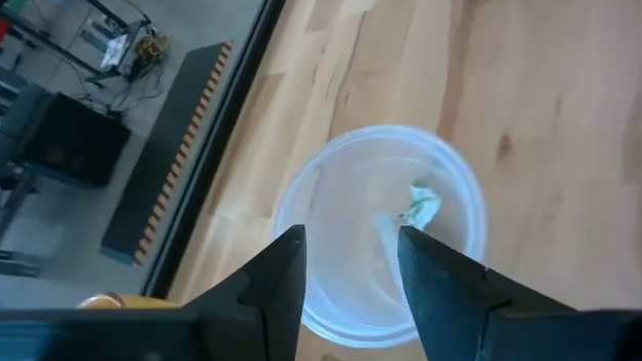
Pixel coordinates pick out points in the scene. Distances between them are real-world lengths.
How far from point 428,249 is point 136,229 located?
2135 millimetres

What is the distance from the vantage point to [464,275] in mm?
71

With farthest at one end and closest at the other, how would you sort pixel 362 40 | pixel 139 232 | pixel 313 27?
pixel 139 232
pixel 313 27
pixel 362 40

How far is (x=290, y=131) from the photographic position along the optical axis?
33.1 centimetres

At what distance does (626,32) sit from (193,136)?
1997mm

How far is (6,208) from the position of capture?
7.960ft

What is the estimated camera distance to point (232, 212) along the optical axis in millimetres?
330

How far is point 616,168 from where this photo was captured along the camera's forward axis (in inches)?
7.29

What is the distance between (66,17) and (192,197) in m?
3.921

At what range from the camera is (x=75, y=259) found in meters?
2.150

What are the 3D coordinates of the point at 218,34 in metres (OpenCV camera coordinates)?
(-0.713, -1.017, 2.316)

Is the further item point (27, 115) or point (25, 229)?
point (25, 229)

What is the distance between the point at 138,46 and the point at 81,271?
6.070ft

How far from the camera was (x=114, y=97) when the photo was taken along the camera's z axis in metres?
2.782

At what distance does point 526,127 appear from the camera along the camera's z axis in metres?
0.219

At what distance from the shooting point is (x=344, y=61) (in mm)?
332

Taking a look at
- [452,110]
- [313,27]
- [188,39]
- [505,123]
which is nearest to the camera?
[505,123]

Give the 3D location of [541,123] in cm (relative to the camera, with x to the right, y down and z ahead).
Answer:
(14.4, -3.7, 21.5)

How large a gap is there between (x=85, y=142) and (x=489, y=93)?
2.648m

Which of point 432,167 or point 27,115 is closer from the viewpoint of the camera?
point 432,167

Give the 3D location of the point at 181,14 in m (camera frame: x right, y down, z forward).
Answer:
(-1.166, -1.386, 2.776)

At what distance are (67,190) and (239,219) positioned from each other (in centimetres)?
293.8

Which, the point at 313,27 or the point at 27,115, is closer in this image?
the point at 313,27
